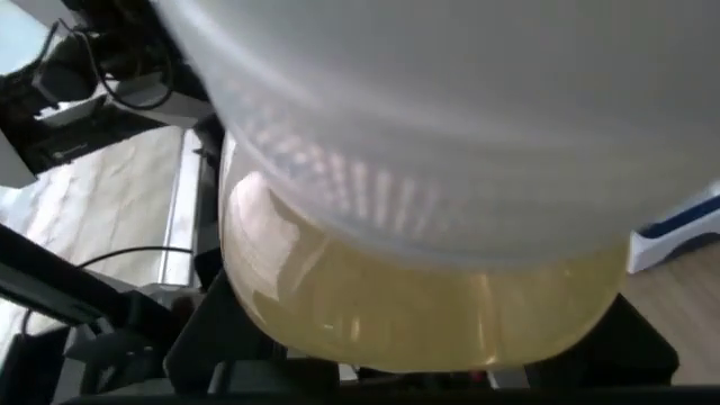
Depth of pixel x=682, y=343 from the viewer?
(A) 31.2 cm
(B) 53.9 cm
=> (A)
What is the direct line distance between pixel x=672, y=228 and pixel x=691, y=313?
(A) 2.3 cm
(B) 4.4 cm
(C) 1.2 cm
(D) 8.2 cm
=> (D)
what is distance between pixel x=664, y=325 and pixel x=682, y=343
=> 1.7 cm
Which is further into the scene, pixel x=672, y=228 or pixel x=633, y=281?
(A) pixel x=633, y=281
(B) pixel x=672, y=228
=> (A)
Tell me the distance from the camera to pixel x=691, y=313.
(A) 32.0 cm
(B) 21.4 cm
=> (A)
How far do you reckon pixel x=647, y=303 is from pixel x=633, y=281?
=> 2.2 cm
